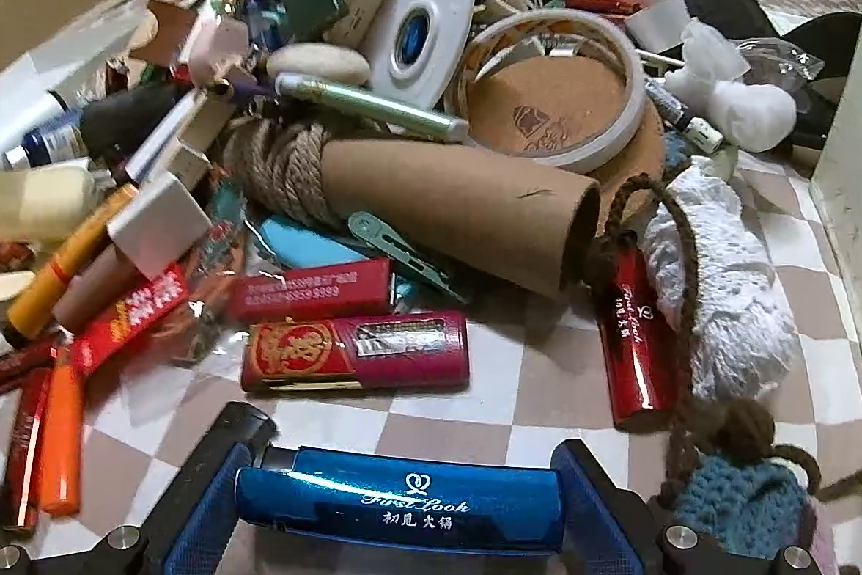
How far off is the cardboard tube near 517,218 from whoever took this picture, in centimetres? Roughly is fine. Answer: It's about 13 centimetres away.
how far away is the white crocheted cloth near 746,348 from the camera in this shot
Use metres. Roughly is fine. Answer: The camera is 0.10 metres from the white crocheted cloth near 746,348.
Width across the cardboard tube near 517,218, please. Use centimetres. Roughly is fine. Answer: Close to 4 centimetres.
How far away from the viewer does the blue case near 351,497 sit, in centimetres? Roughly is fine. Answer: 10 centimetres, roughly.
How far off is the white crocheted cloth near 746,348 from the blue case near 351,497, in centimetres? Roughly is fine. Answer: About 11 centimetres.
